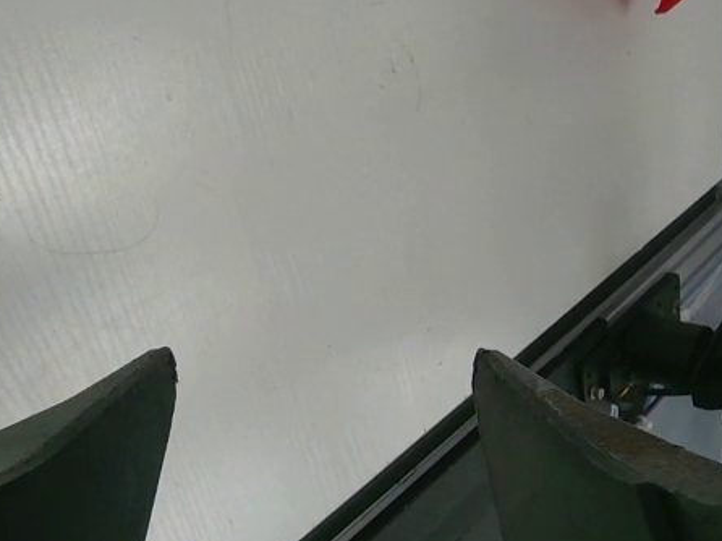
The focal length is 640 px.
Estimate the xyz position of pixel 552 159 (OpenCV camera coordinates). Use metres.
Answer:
(0.143, -0.083, 0.484)

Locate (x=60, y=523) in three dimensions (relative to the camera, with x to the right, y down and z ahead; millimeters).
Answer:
(-42, 35, 85)

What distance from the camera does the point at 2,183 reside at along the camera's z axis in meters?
0.23

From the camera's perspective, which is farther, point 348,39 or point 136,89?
point 348,39

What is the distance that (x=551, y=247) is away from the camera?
0.50 metres

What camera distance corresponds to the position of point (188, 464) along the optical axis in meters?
0.30

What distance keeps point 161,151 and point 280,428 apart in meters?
0.16

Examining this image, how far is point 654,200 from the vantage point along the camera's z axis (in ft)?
2.03

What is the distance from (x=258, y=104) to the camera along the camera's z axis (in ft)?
0.98

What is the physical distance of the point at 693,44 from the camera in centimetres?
62.9

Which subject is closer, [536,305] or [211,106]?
[211,106]

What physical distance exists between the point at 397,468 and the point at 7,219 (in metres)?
0.28

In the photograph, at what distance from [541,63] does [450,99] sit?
102 mm

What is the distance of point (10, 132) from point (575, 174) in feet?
1.35

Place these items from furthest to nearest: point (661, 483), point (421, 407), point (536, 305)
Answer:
point (536, 305) > point (421, 407) > point (661, 483)

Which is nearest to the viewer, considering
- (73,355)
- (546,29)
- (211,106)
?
(73,355)

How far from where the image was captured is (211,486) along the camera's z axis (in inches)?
12.27

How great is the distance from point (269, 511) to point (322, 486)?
1.49 inches

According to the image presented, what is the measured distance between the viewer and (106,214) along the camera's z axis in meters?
0.26

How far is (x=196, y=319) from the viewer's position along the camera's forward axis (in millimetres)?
293

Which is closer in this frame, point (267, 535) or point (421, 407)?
point (267, 535)

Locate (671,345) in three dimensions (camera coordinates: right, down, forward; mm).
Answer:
(274, 67, 571)

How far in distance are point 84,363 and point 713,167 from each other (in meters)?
0.69
